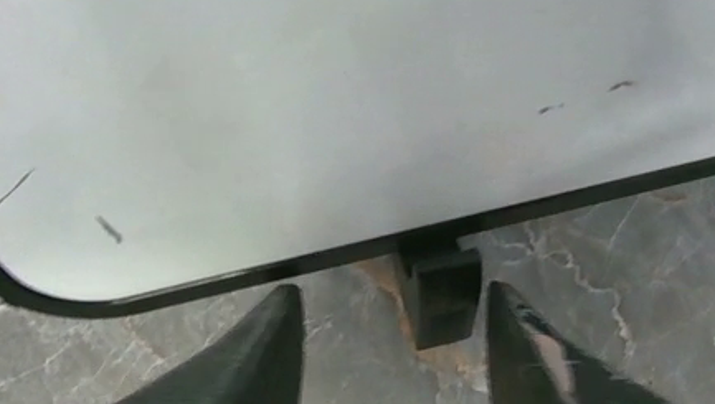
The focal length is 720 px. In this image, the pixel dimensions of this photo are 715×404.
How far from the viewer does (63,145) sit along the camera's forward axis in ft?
0.37

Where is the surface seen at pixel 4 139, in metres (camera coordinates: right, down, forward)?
(-0.053, -0.009, 0.110)

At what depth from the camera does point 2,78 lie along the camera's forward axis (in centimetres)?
10.2

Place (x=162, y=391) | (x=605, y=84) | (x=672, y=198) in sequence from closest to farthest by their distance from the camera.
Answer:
(x=162, y=391) < (x=605, y=84) < (x=672, y=198)

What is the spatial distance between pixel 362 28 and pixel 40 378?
0.12 m

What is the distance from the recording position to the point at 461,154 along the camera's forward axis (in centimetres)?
12.8

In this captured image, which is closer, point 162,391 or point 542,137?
point 162,391

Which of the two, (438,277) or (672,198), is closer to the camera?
(438,277)

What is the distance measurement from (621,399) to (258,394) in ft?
0.17

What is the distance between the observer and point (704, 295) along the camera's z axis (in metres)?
0.17

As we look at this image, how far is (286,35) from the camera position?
0.342 ft

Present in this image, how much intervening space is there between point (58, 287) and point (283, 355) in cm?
4.5

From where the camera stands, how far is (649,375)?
0.576 ft

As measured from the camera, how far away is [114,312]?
14.6 centimetres

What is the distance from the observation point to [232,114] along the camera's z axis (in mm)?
113

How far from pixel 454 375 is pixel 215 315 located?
0.196 feet

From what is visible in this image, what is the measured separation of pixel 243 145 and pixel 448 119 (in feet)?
0.11

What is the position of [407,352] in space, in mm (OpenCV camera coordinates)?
(12, 37, 173)

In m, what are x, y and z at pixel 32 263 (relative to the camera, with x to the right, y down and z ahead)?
(-0.058, 0.011, 0.131)

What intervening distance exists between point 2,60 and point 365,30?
5.0 cm

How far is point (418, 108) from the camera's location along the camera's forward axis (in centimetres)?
11.8

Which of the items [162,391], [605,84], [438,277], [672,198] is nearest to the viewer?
[162,391]

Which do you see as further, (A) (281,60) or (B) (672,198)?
(B) (672,198)
